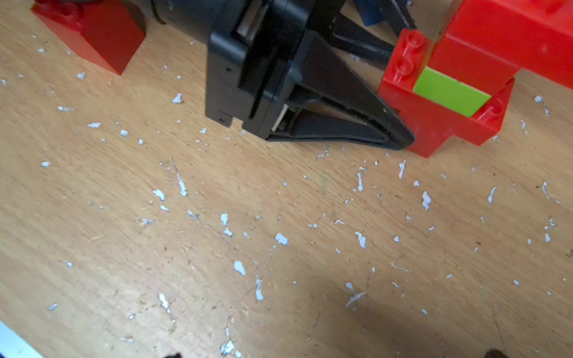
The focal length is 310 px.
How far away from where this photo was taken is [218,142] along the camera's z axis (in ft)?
0.687

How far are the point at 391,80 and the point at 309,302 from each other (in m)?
0.125

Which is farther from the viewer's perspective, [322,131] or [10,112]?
[10,112]

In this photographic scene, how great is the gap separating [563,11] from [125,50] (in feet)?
0.768

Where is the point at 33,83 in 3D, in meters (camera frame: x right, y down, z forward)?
(-0.163, -0.057, 0.228)

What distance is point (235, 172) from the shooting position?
204mm

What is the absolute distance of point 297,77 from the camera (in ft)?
0.403

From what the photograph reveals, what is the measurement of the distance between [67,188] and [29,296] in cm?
6.1

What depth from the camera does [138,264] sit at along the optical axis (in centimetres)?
19.3

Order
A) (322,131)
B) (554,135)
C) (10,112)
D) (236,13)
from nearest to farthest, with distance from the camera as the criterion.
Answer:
1. (236,13)
2. (322,131)
3. (554,135)
4. (10,112)

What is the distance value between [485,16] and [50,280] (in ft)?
0.818

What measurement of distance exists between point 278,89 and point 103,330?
6.34 inches

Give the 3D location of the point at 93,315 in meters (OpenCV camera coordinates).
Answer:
(-0.108, 0.073, 0.188)

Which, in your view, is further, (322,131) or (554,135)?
(554,135)

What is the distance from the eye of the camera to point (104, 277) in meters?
0.193

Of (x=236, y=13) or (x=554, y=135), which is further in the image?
(x=554, y=135)

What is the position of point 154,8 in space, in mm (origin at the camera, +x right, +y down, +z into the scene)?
(-54, -66, 141)

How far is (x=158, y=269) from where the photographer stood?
0.630 ft

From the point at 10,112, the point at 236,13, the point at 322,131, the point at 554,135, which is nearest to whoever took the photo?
the point at 236,13

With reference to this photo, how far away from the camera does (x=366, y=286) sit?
0.592 feet

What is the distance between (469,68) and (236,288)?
161 millimetres

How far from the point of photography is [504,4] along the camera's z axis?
95 millimetres

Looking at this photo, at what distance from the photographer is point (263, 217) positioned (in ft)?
0.641
